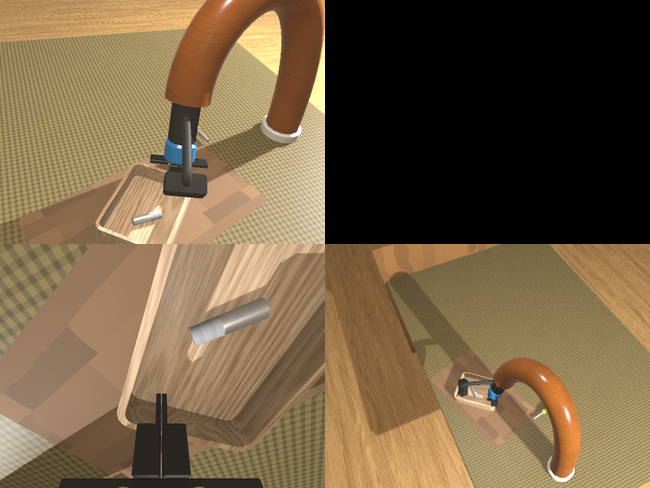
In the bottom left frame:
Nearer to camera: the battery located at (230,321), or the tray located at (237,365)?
battery
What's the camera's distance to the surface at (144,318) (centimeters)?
8.7
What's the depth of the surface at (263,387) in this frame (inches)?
5.6
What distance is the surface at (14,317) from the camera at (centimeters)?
11.7
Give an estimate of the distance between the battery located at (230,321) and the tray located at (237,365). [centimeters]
4.6
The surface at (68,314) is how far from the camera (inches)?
4.6
